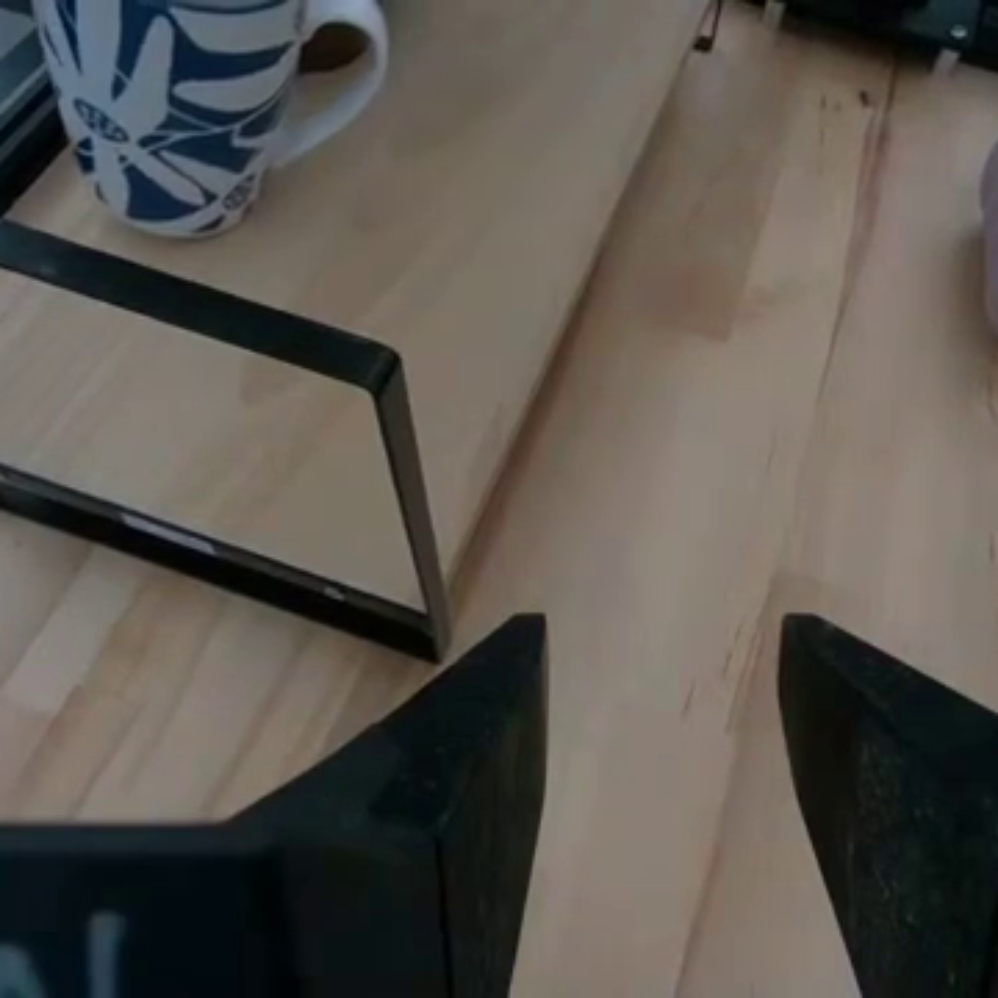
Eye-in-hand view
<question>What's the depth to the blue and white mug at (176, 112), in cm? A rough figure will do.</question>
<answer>The camera is separated from the blue and white mug at (176, 112) by 30 centimetres.</answer>
